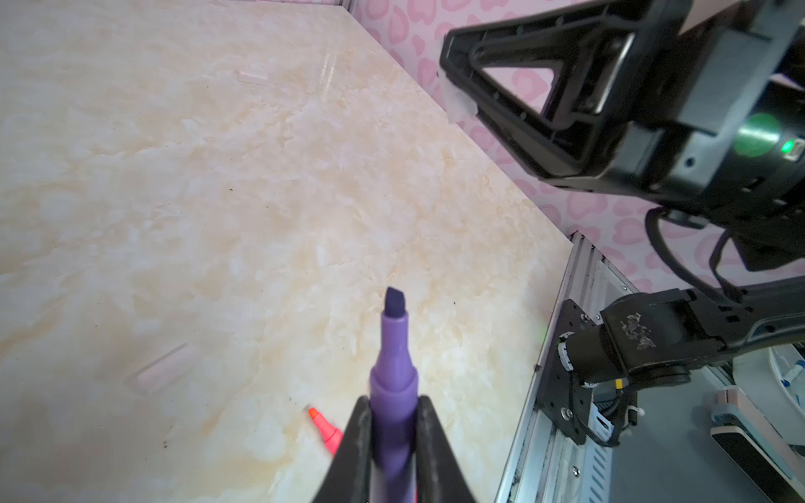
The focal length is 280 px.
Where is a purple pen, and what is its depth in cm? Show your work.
Pixel: (392, 378)
Opposite edges: (370, 395), (417, 395)
Size in pixels = 417 - 370 = 47 px
Real size ≈ 1.4 cm
Distance from the camera = focal length * real size / size in pixels = 280 * 1.4 / 47 = 8.3 cm
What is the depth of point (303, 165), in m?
0.362
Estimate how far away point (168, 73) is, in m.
0.339
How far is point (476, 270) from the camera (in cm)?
41.1
